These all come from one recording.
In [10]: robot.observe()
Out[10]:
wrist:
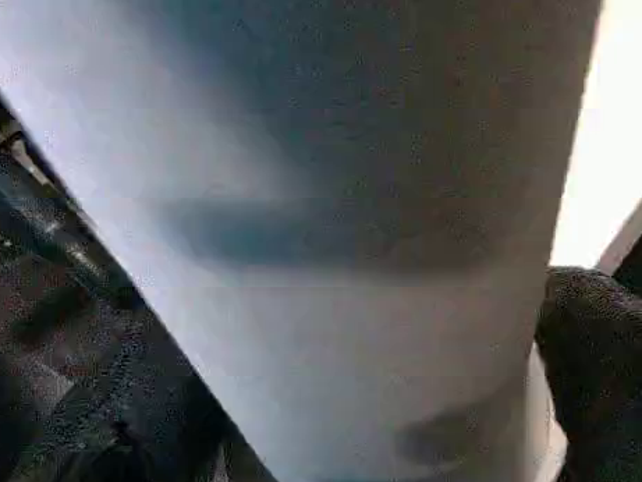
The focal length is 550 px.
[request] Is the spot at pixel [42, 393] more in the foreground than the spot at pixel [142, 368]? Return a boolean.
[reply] False
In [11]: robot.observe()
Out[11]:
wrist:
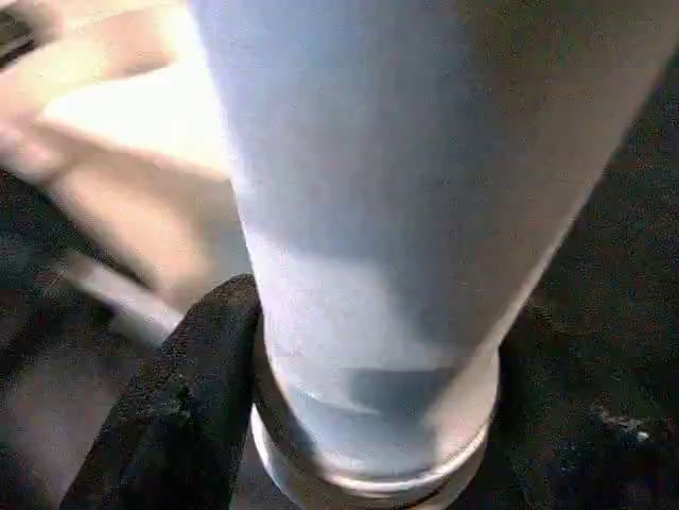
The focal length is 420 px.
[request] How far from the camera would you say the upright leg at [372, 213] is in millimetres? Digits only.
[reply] 43
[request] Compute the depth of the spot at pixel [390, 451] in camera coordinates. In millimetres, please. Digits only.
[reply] 76
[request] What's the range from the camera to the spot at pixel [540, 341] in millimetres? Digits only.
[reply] 74
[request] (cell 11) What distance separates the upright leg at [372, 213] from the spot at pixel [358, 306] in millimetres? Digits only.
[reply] 15
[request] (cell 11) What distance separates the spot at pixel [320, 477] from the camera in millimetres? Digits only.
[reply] 83
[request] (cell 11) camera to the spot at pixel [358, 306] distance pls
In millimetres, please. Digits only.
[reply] 53
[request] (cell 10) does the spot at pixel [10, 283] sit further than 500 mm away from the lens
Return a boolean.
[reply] False
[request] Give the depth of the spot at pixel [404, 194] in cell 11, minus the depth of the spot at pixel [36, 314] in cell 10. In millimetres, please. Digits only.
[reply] -172
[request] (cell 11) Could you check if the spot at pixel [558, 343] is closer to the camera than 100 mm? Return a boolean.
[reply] True
